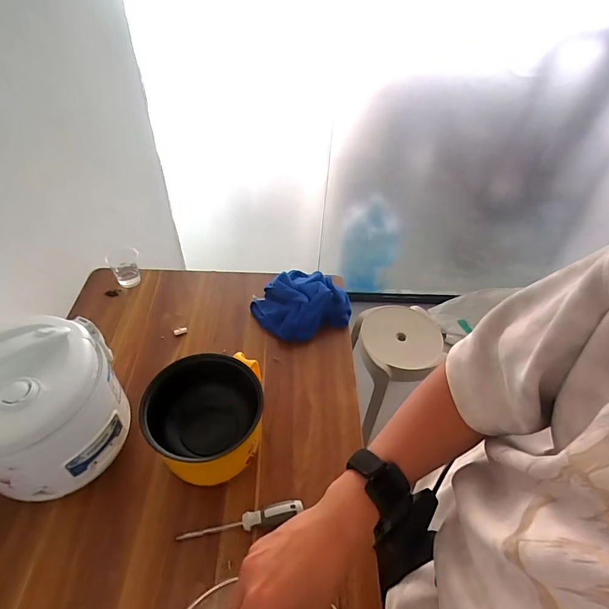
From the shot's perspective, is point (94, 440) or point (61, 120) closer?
point (94, 440)

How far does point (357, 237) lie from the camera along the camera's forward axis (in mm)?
1777

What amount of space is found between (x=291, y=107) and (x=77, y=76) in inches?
25.39

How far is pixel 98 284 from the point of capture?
93.8cm

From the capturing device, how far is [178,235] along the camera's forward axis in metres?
1.803

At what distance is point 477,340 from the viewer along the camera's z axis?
0.383m

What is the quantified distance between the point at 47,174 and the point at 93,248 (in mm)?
331

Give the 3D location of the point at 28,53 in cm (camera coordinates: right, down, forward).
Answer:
(-75.7, -68.8, 107.9)

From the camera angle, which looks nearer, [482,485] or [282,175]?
[482,485]

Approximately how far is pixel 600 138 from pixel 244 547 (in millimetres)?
1804

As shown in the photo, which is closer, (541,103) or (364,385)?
(364,385)

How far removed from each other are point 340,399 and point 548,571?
510mm

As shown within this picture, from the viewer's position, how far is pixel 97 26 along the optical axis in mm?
1106

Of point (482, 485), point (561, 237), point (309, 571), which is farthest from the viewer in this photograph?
point (561, 237)

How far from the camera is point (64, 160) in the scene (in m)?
1.346

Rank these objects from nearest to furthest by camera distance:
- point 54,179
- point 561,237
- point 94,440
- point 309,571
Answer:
point 309,571 < point 94,440 < point 54,179 < point 561,237

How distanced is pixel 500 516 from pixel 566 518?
6.6 centimetres

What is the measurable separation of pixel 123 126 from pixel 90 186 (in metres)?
0.298

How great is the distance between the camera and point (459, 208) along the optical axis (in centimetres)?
168.6

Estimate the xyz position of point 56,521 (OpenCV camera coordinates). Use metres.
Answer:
(-0.364, 0.318, 0.576)

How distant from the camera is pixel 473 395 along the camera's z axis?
35.8cm

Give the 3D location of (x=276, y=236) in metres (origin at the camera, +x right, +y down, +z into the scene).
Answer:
(-0.138, -0.341, 1.962)

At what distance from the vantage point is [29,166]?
1324mm
